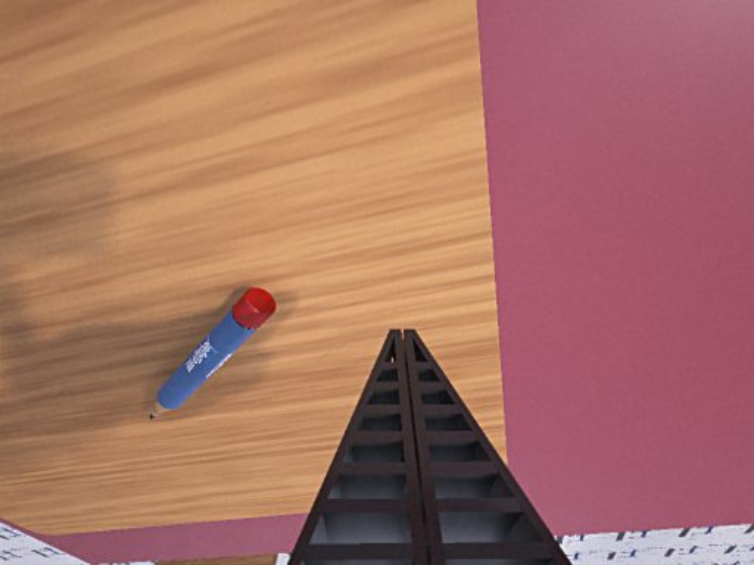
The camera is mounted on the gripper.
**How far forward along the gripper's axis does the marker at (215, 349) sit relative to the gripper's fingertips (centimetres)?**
4.0 cm

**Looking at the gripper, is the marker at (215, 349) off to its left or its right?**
left

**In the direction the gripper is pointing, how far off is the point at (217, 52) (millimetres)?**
58 mm

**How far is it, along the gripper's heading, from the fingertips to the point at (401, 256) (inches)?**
2.2 in

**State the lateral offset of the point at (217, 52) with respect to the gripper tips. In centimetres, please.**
5.9 cm to the left

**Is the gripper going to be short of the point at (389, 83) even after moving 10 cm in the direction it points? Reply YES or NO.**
NO

